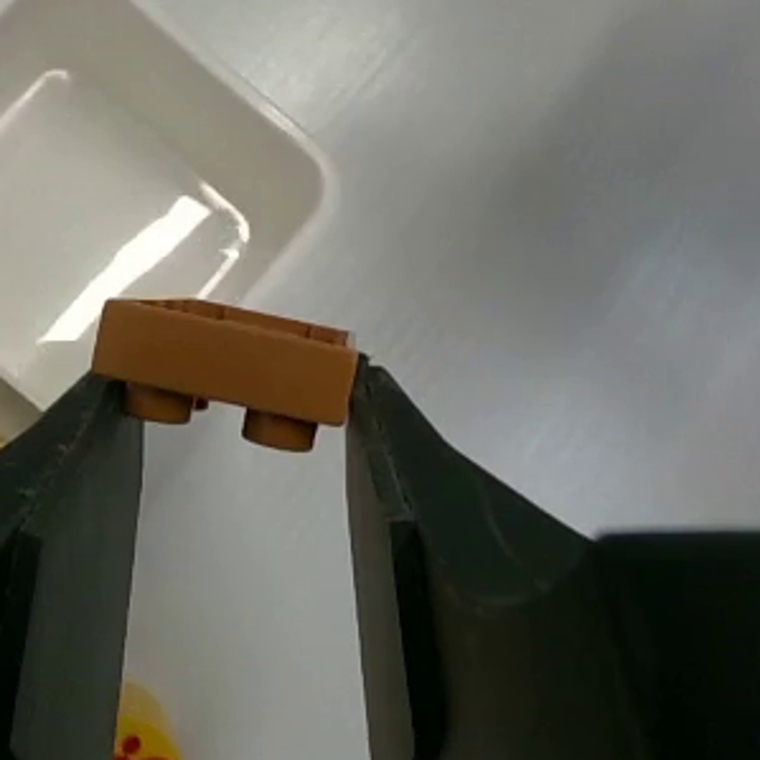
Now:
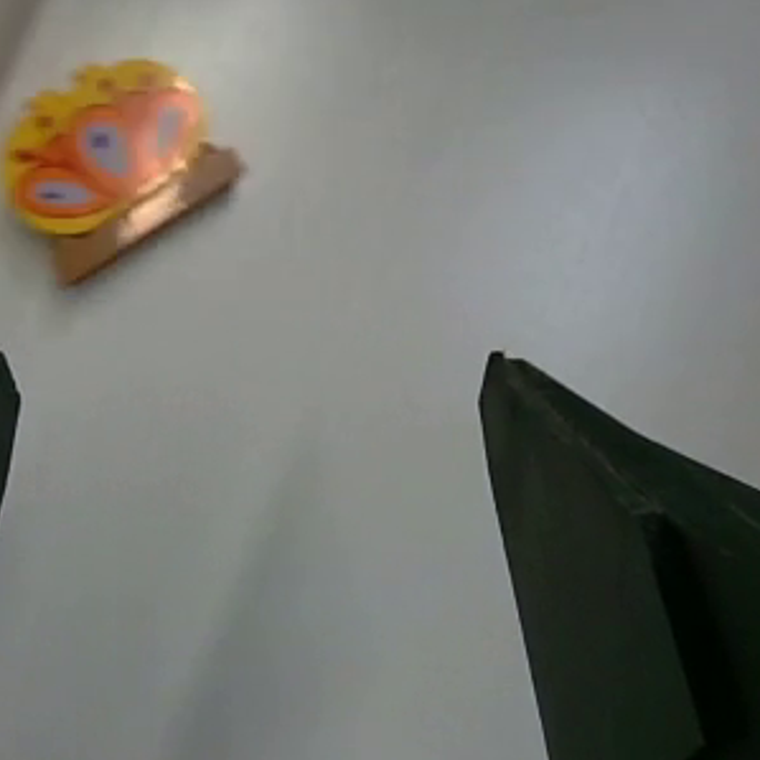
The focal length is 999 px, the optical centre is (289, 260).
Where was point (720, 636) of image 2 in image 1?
on the gripper
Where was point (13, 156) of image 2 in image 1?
out of view
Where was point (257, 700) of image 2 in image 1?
out of view
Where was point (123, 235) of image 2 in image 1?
out of view
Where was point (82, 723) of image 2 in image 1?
out of view
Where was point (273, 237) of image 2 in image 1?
out of view
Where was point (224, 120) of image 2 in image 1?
[210, 742]
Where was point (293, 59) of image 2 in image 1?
[305, 683]
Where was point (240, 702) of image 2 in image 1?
out of view
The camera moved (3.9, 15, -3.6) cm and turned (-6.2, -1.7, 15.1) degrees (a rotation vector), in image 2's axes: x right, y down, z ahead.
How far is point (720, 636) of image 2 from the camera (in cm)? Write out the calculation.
Same point in image 1: it moves with the camera, so can't triangulate
Depth by eye: about 7.1 cm
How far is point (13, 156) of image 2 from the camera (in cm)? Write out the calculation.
Same point in image 1: out of view, so can't triangulate
Depth by eye: about 28.6 cm
